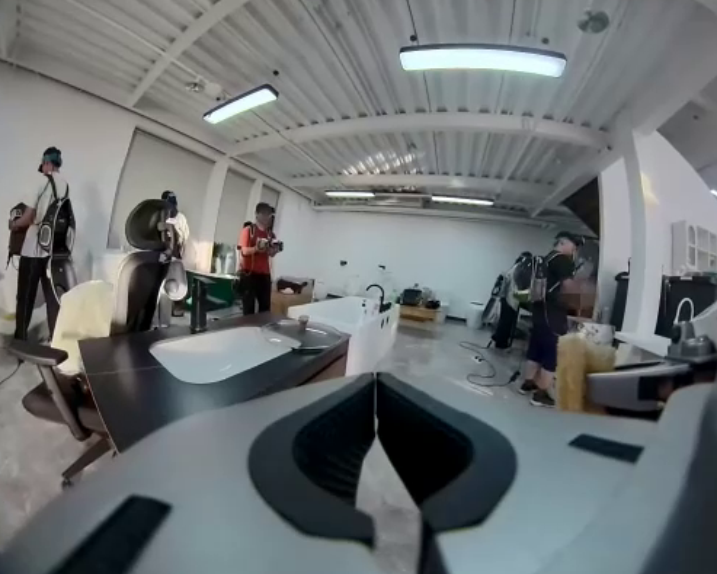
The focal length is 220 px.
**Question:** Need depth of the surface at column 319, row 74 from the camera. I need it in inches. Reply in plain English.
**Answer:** Relative to the camera, the surface at column 319, row 74 sits at a depth of 61.4 inches.

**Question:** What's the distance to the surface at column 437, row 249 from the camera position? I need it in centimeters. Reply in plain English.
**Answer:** From where the picture was taken, the surface at column 437, row 249 is about 450.1 centimeters away.

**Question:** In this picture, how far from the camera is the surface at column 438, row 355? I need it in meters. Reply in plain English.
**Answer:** In camera coordinates, the surface at column 438, row 355 has a depth of 2.692 meters.

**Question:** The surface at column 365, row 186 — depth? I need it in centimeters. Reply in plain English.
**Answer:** The camera sees the surface at column 365, row 186 at a depth of 438.1 centimeters.

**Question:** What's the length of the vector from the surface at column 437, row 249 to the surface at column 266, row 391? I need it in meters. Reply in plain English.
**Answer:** The estimated distance from the surface at column 266, row 391 to the surface at column 437, row 249 is 4.586 meters.

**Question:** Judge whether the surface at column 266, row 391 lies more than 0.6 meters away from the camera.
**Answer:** no

